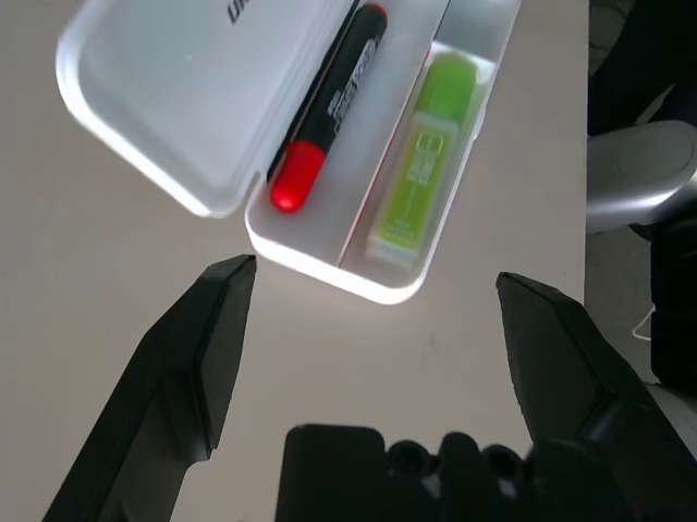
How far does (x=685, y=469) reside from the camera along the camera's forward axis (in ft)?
0.210

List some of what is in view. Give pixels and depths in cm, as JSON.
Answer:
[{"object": "lime-green highlighter", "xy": [423, 164], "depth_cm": 20.4}, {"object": "red cap", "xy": [297, 177], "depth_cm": 19.8}]

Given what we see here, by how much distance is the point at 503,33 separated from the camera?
24.1cm

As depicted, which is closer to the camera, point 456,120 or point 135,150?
point 135,150

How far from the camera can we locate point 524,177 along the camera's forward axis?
0.219 m

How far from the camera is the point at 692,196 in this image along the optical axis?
1.162ft

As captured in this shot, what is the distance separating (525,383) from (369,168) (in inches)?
5.45

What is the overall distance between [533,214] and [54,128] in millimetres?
245

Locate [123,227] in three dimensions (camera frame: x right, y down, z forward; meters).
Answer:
(-0.106, -0.016, 0.204)

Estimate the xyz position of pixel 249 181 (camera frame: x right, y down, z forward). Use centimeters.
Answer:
(-4.3, -3.6, 19.3)

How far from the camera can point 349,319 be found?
0.194m

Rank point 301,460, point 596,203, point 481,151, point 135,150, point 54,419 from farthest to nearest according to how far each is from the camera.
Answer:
point 596,203 > point 481,151 > point 54,419 > point 135,150 > point 301,460

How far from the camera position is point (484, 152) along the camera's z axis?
223 mm

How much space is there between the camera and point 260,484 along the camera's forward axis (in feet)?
0.567

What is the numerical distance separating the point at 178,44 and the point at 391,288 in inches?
4.89

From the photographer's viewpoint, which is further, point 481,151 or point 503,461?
point 481,151

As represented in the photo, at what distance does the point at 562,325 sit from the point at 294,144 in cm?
14.8

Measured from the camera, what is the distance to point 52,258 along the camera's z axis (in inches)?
7.79
